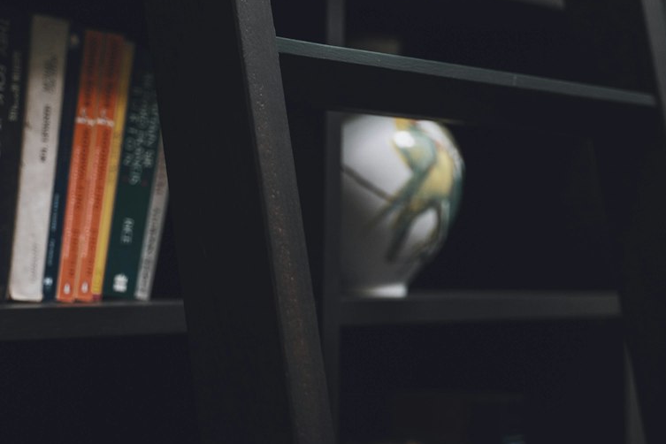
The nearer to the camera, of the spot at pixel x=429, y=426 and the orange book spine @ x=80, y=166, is the orange book spine @ x=80, y=166.
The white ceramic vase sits 1.90 m from the camera.
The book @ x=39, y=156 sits 1.68 m from the camera.
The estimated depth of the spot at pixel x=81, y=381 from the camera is 1.95 m.
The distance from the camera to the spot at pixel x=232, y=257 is 1.40 m.
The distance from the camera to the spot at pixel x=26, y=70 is 1.68 m.
